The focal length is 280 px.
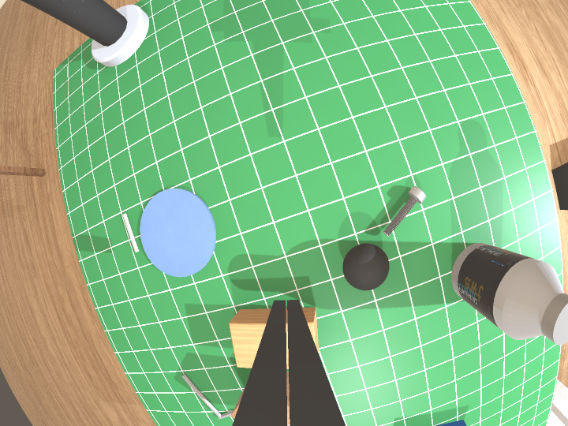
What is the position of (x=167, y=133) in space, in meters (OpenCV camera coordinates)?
(-0.123, -0.084, 0.268)

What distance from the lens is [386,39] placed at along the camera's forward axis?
0.227 metres

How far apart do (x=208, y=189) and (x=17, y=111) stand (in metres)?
2.703

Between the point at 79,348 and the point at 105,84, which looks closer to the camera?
the point at 105,84

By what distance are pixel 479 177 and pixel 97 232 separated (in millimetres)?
430

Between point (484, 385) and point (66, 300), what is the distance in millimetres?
2160

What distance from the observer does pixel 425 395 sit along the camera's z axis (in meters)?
0.236

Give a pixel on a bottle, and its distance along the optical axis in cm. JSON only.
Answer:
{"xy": [513, 292], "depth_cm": 13.3}

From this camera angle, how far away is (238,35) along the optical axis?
0.824 feet

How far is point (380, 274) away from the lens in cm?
20.4

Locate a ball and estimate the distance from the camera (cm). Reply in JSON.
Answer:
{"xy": [365, 267], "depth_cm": 20.4}

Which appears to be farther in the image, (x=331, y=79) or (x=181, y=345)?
(x=181, y=345)

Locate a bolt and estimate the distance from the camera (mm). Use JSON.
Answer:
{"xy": [405, 209], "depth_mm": 225}

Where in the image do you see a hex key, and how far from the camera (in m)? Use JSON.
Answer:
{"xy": [204, 398], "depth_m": 0.275}

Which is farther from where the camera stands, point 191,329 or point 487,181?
point 191,329

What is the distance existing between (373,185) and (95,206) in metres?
0.318

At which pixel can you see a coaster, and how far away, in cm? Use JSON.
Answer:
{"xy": [177, 232], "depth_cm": 26.7}

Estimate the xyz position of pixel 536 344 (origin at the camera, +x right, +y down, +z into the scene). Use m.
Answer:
(0.306, 0.159, 0.210)

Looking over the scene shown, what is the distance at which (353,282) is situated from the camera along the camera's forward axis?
0.212 meters

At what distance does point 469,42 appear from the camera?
0.211 meters

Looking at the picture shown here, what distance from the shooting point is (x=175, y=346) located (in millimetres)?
280

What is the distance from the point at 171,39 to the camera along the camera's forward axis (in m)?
0.264
